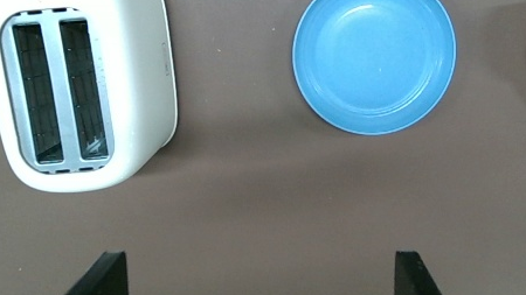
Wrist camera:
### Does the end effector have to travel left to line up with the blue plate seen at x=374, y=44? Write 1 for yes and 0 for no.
0

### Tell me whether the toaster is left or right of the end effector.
Left.

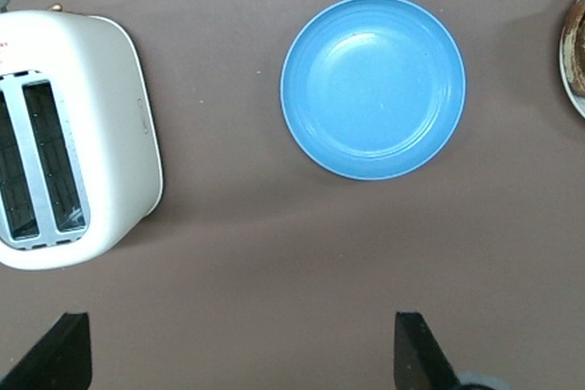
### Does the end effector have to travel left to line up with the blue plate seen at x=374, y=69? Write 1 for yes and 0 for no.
0

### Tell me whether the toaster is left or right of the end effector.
Left.

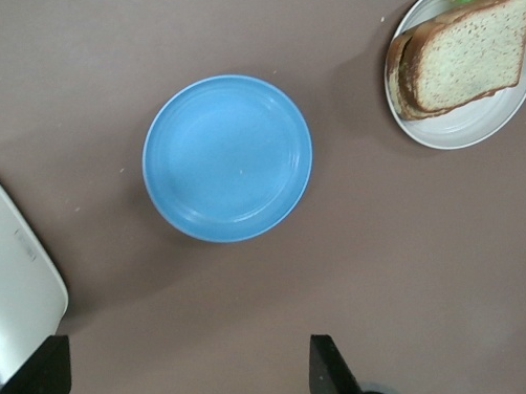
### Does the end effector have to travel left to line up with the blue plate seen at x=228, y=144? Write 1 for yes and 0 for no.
0

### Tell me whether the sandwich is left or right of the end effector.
Right.

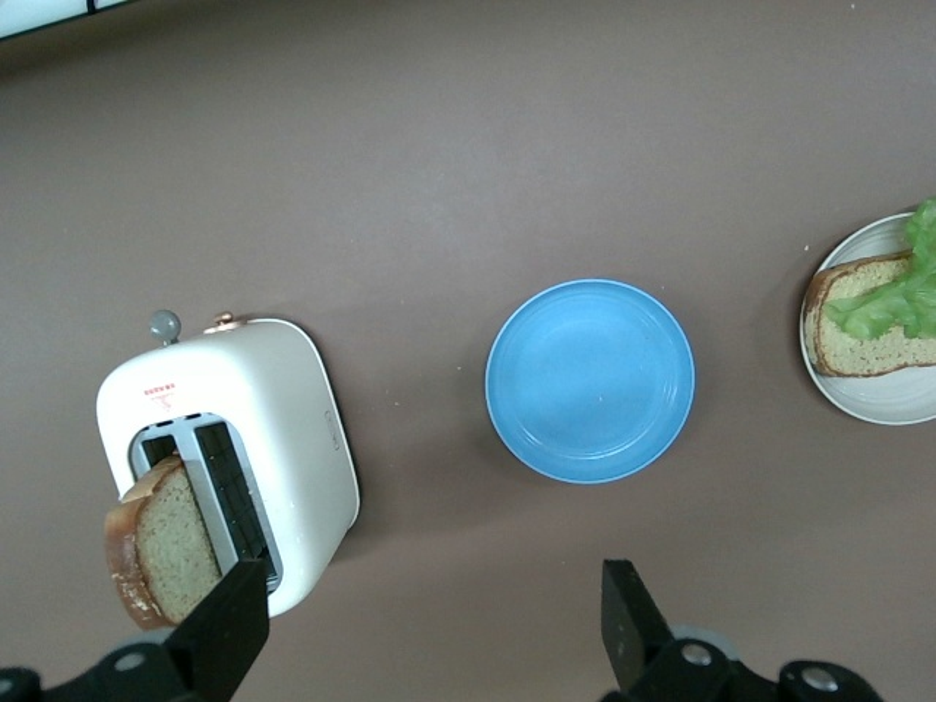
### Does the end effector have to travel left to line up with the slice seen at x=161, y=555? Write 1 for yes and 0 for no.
1

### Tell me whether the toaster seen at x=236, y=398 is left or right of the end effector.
Left.

